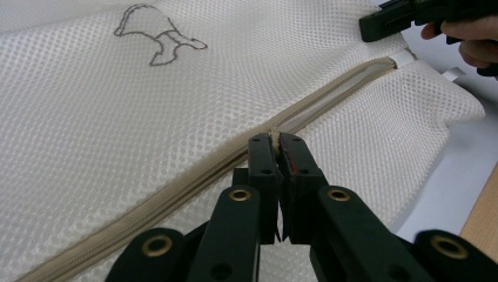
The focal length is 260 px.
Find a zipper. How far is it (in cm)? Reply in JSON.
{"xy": [105, 242], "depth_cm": 10.3}
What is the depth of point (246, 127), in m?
0.160
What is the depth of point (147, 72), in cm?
20.3
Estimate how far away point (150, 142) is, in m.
0.160
